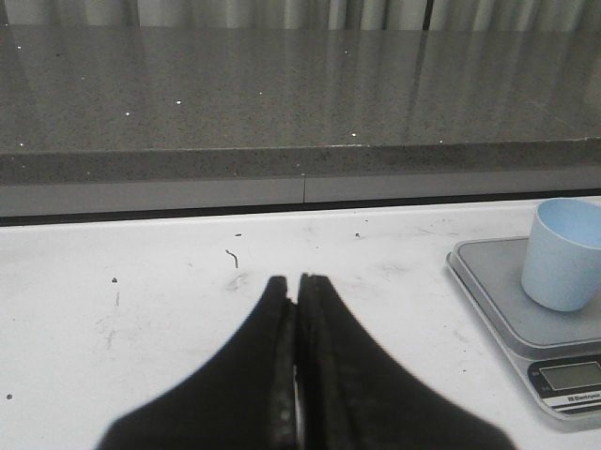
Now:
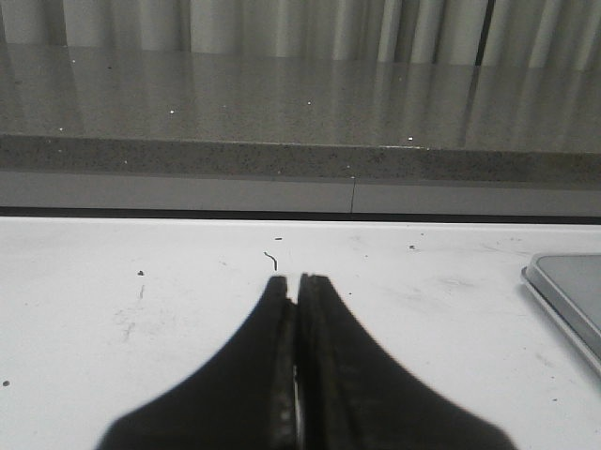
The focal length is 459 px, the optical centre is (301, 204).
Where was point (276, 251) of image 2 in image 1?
[237, 248]
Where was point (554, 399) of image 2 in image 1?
[464, 370]
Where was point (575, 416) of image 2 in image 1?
[478, 384]
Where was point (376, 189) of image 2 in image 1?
[324, 182]
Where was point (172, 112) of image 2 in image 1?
[128, 113]
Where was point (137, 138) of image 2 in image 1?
[97, 150]
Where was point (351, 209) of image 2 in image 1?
[303, 200]
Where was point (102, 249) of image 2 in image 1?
[76, 258]
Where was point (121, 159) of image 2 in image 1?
[84, 171]
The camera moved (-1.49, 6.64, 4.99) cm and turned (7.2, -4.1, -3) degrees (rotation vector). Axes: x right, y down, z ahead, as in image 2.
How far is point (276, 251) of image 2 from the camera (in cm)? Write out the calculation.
Same point in image 1: (237, 248)
Lens distortion: small
Without the rotation = (237, 248) rotated by (-7.2, 4.1, 3) degrees = (266, 304)
Shift in y = 304 - 251 = 53 px
Pixels from centre = 304 - 204 = 100 px
Depth = (focal length * move down - pixels from centre * move ahead) / shift = (459 * 6.64 - 100 * 4.99) / 53 = (3047.76 - 499) / 53 = 2548.76 / 53 = 48.1 cm
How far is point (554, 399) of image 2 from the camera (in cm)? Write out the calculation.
Same point in image 1: (464, 370)
Lens distortion: small
Without the rotation = (464, 370) rotated by (-7.2, 4.1, 3) degrees = (502, 455)
Shift in y = 455 - 399 = 56 px
Pixels from centre = 455 - 204 = 251 px
Depth = (focal length * move down - pixels from centre * move ahead) / shift = (459 * 6.64 - 251 * 4.99) / 56 = (3047.76 - 1252.49) / 56 = 1795.27 / 56 = 32.1 cm
